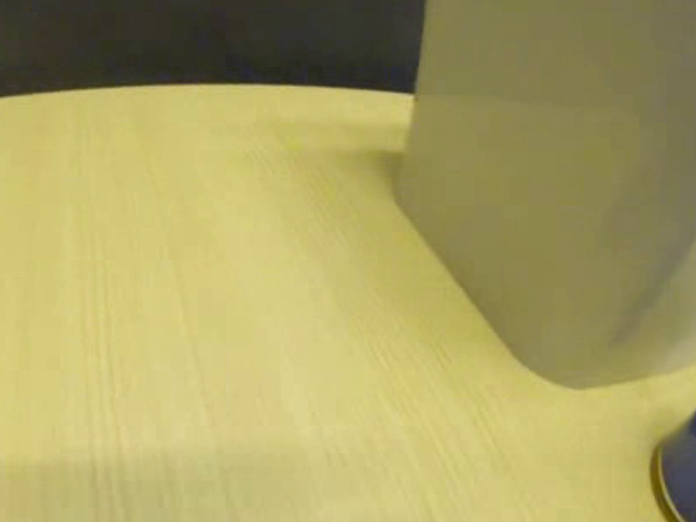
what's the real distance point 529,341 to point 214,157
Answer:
0.212 meters
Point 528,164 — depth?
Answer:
0.206 meters
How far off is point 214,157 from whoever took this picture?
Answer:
0.323 meters
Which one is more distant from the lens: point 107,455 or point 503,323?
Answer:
point 503,323
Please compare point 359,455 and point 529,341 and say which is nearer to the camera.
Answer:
point 359,455
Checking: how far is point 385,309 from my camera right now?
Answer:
0.234 meters
